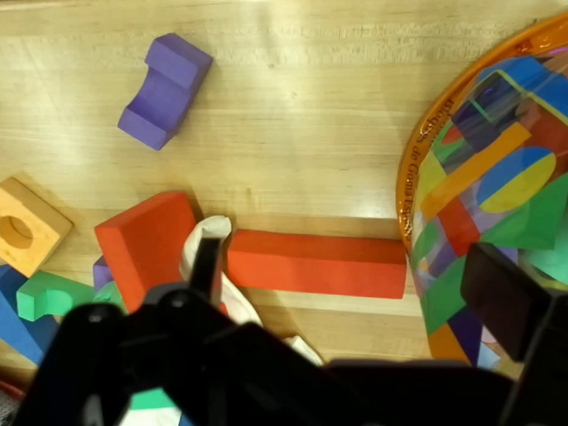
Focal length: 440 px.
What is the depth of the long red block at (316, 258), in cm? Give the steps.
Real size: about 4.9 cm
Edges: (314, 292), (318, 236)
Apparent size = sqrt((318 - 314)^2 + (292 - 236)^2) = 56 px
Distance = focal length * real size / apparent size = 440 * 4.9 / 56 = 38.5 cm
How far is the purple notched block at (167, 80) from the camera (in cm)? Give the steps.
Real size: about 8.1 cm
Edges: (138, 139), (187, 42)
Apparent size = sqrt((187 - 138)^2 + (139 - 42)^2) = 109 px
Distance = focal length * real size / apparent size = 440 * 8.1 / 109 = 32.7 cm
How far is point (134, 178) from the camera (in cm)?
40.5
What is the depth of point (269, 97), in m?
0.349
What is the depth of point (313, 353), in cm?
45.8
